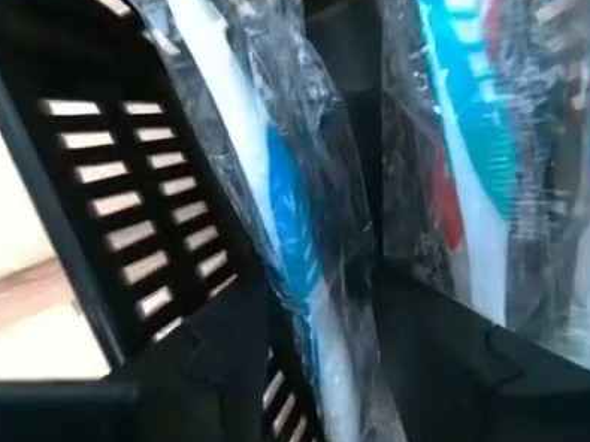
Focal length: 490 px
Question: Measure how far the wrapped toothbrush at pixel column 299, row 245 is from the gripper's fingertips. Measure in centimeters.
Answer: 2.8 centimeters

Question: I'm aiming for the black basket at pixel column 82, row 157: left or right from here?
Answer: left

